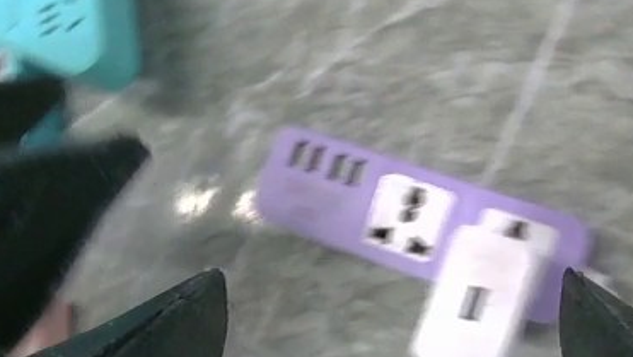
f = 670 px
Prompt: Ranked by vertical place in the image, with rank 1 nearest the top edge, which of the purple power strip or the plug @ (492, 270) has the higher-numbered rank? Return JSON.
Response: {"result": "the plug"}

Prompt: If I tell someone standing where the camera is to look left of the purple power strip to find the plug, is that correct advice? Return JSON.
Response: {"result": "no"}

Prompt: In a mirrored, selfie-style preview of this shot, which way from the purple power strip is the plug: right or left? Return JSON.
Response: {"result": "left"}

